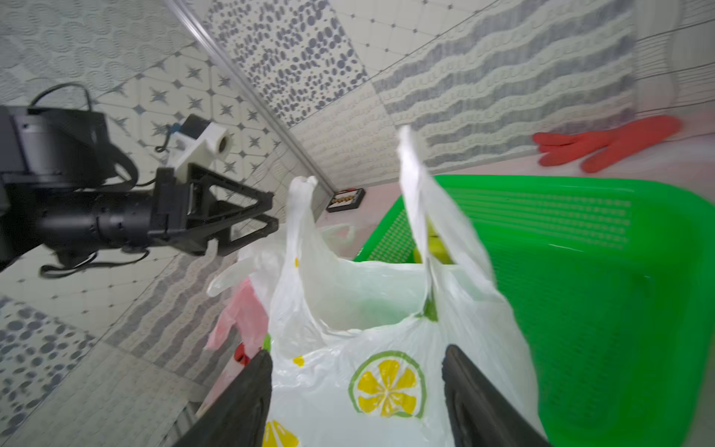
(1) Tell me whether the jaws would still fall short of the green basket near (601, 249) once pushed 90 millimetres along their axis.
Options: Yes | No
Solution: Yes
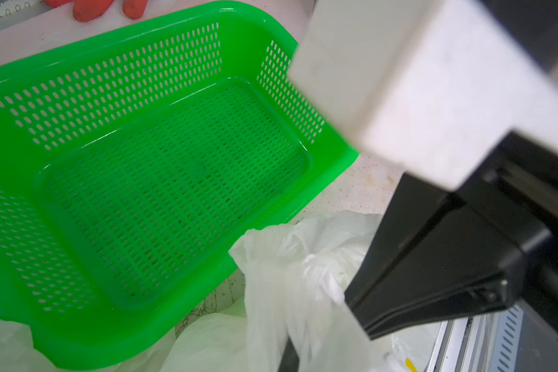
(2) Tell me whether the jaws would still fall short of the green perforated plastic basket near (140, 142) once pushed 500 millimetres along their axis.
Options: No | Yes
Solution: No
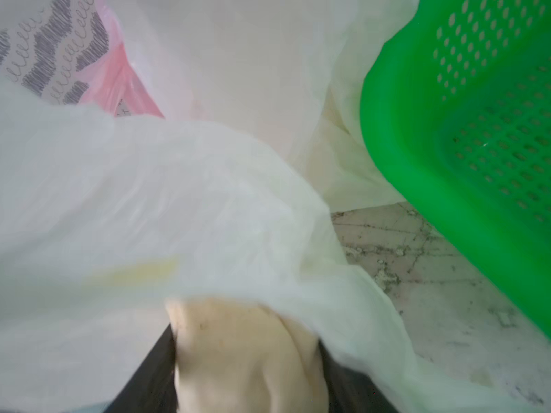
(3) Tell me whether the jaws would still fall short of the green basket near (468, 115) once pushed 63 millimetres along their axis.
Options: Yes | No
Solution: Yes
